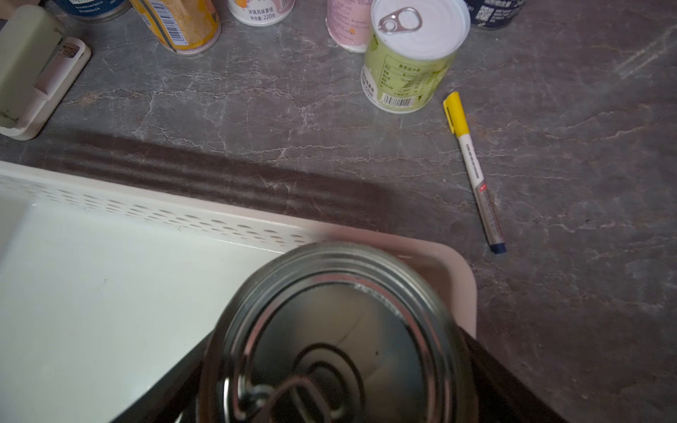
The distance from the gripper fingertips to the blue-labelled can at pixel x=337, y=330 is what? 0.020 metres
